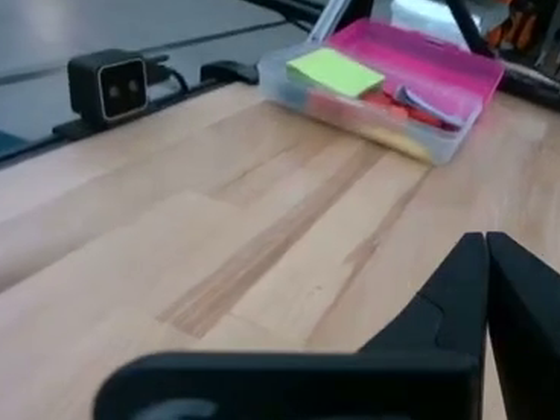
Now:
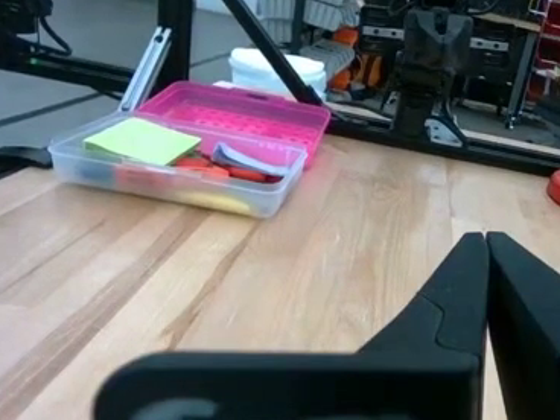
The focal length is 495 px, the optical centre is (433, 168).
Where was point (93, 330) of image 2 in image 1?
[290, 242]
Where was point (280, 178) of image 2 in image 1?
[457, 128]
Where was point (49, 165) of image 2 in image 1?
[255, 81]
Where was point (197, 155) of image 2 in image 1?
[379, 92]
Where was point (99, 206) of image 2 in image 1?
[293, 126]
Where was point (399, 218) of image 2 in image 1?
out of view
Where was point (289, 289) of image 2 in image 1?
hidden
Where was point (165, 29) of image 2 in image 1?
out of view
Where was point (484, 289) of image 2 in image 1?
on the gripper
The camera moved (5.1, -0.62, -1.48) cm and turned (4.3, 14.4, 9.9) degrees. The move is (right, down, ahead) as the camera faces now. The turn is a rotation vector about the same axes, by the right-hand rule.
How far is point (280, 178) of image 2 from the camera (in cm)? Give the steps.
In image 1: (457, 128)
Lens distortion: small
Without the rotation = (457, 128) rotated by (-4.3, -14.4, -9.9) degrees = (328, 172)
Disparity in x = 328 - 280 = 48 px
Pixels from centre = 328 - 433 = -105 px
Depth = (focal length * move right - pixels from centre * move ahead) / disparity = (495 * 5.1 - (-105) * (-1.48)) / 48 = (2524.5 - 155.4) / 48 = 2369.1 / 48 = 49.4 cm
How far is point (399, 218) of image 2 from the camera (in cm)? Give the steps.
In image 1: out of view, so can't triangulate
Depth ≈ 53.3 cm
